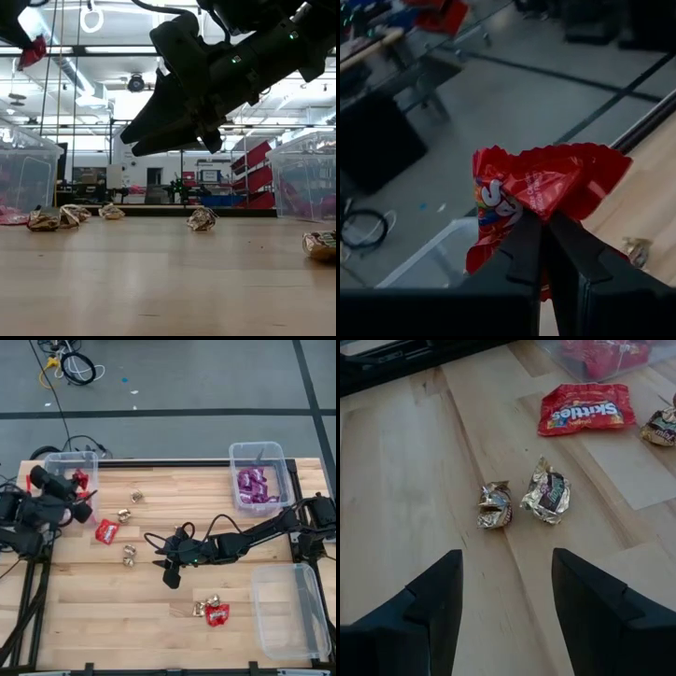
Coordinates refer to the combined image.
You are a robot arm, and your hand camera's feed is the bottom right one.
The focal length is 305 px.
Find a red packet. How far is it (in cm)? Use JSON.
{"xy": [586, 408], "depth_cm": 27.7}
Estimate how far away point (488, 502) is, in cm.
22.4
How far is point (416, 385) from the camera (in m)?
0.39
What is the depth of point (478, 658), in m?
0.18
